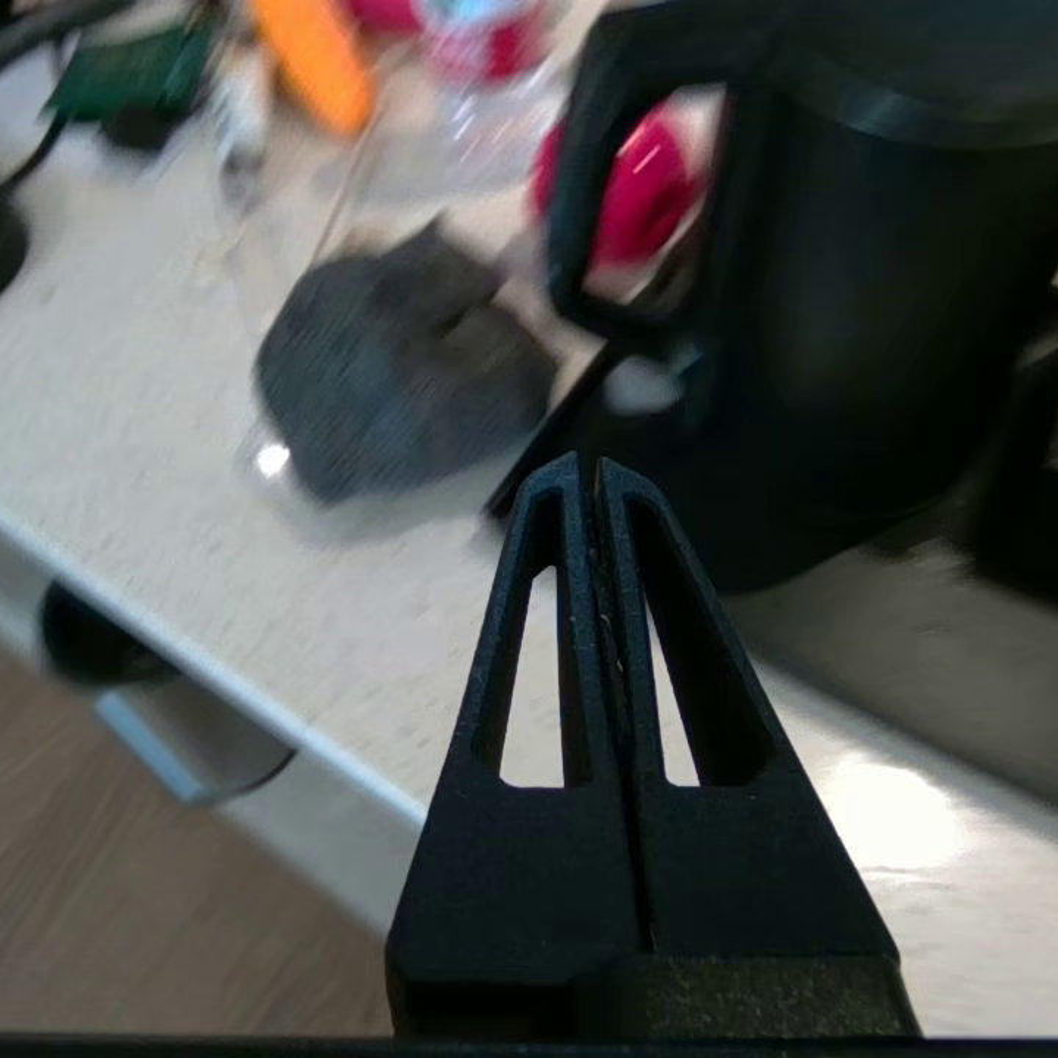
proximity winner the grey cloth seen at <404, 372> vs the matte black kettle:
The matte black kettle.
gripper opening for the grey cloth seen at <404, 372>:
11.7 cm.
